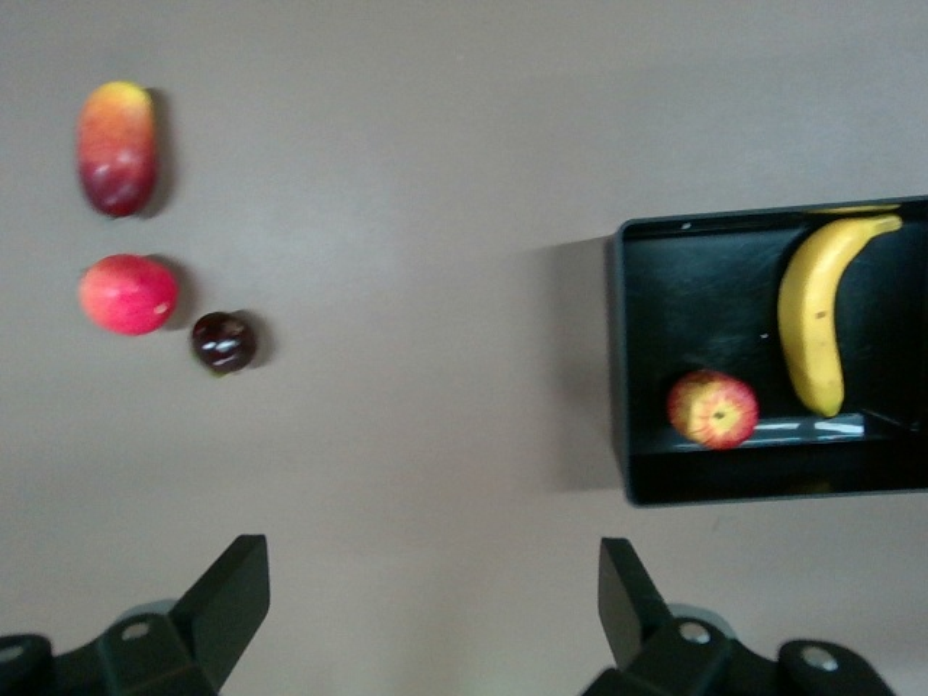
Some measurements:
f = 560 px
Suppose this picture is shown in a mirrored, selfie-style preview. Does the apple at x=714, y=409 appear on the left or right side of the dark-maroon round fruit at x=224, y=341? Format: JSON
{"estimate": "left"}
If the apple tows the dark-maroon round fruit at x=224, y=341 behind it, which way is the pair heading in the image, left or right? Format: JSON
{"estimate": "right"}
